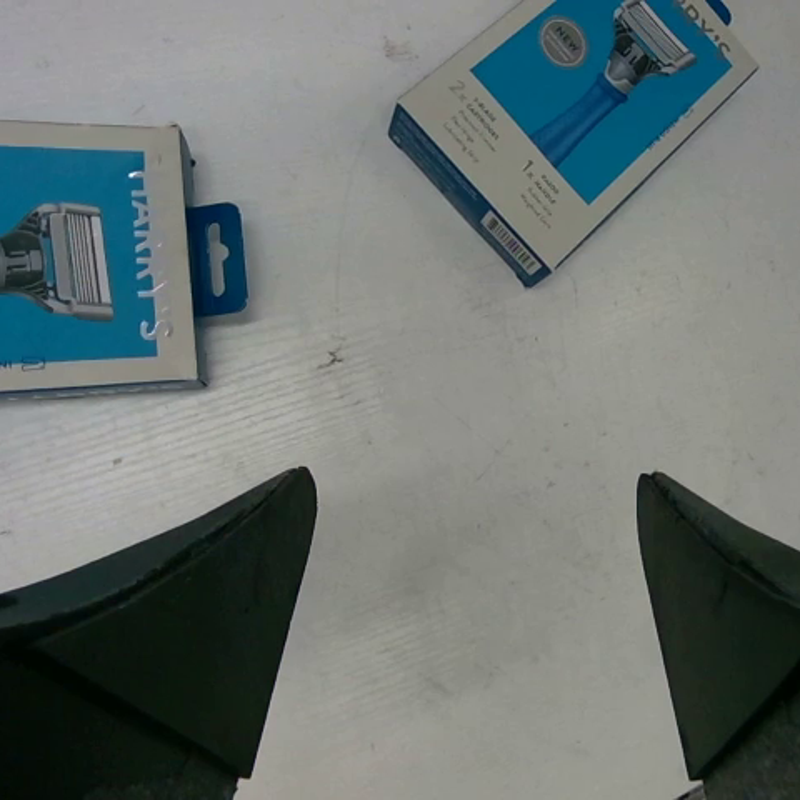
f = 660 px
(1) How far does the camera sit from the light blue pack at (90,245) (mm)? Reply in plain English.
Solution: From the lens, the light blue pack at (90,245) is about 269 millimeters away.
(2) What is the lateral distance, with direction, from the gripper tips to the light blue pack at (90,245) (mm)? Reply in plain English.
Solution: Taken left-right from the claw, the light blue pack at (90,245) is located 167 millimeters to the left.
